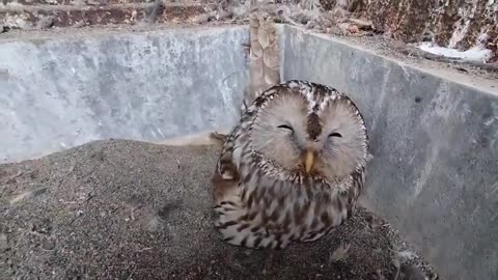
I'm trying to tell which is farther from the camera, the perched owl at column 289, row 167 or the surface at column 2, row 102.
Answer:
surface at column 2, row 102
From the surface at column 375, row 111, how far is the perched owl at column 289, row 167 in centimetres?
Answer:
22.2
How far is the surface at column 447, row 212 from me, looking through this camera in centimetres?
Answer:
80.1
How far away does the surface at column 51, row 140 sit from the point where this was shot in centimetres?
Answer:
108.6
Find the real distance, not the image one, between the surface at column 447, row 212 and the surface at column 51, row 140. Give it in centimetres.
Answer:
73.5
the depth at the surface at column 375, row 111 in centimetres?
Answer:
92.6
